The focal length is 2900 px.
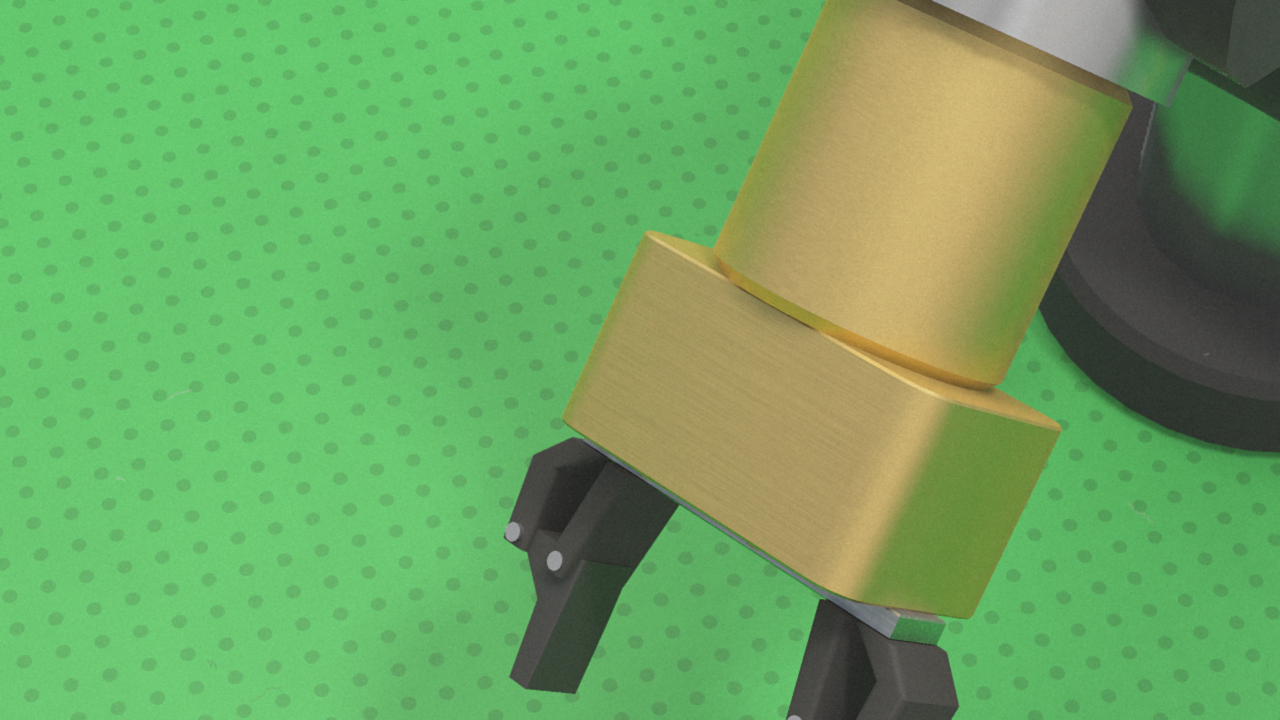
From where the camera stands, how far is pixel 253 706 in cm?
81.7

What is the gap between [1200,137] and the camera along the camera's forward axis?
0.822 meters

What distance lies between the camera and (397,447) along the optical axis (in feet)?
2.845

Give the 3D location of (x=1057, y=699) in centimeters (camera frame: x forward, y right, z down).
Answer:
(82.2, 11.9, 9.6)

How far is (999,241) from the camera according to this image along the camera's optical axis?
0.605 meters

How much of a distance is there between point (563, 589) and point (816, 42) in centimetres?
14.1

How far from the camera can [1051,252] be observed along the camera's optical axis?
618 mm

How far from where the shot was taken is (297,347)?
34.93 inches

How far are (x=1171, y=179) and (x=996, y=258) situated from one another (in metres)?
0.255

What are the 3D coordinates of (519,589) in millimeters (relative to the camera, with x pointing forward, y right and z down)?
(840, -35, 67)

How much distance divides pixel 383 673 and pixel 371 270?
5.62 inches

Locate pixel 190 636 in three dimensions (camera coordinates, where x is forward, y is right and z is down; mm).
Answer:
(829, -129, 79)

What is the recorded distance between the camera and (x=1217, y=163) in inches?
32.36

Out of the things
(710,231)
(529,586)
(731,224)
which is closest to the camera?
(731,224)

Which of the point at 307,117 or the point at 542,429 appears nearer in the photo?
the point at 542,429

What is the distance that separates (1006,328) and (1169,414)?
261 mm

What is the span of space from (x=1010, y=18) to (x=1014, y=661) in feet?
0.952

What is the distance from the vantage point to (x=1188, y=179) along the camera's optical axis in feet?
2.748

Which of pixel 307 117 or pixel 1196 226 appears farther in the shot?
pixel 307 117

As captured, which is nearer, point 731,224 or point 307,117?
point 731,224

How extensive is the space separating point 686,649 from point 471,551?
70 mm

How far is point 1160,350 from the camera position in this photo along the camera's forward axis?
85.0 cm

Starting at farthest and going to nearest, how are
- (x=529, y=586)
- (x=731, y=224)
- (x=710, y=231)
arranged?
(x=710, y=231) > (x=529, y=586) > (x=731, y=224)
